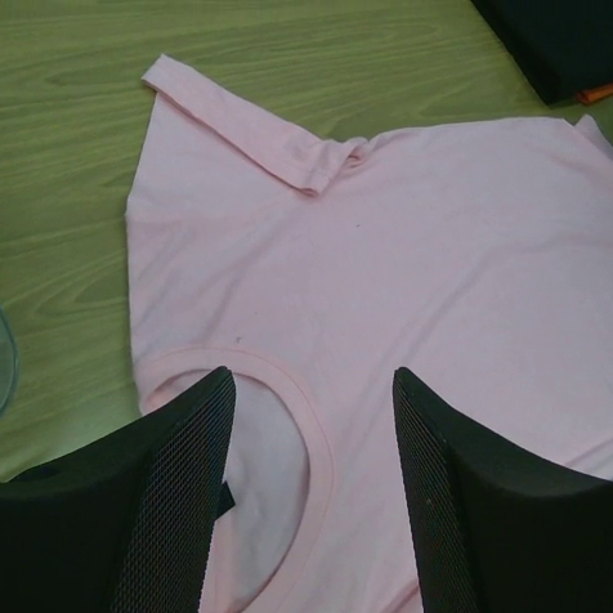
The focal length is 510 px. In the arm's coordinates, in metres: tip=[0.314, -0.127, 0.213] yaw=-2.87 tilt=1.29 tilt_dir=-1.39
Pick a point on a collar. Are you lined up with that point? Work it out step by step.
Collar: pixel (303, 424)
Where the gripper would land if it went straight down: (224, 452)
Offset right in the picture ≈ 0.052 m
Offset up in the picture ≈ 0.021 m
Picture right, in the arm's axes = (cos(yaw), sin(yaw)) = (cos(-2.87), sin(-2.87)) = (-0.963, -0.268)
Picture up, in the arm's axes = (-sin(yaw), cos(yaw)) = (0.268, -0.963)
Move = offset right × picture right + offset up × picture up = 0.052 × (-0.963, -0.268) + 0.021 × (0.268, -0.963) = (-0.044, -0.034) m
Goal = tip + move = (0.314, -0.127) + (-0.044, -0.034) = (0.270, -0.161) m
Distance to move = √((-0.044)² + (-0.034)²) = 0.056 m
Lined up (within 0.02 m)? 0.056 ≥ 0.02, so no
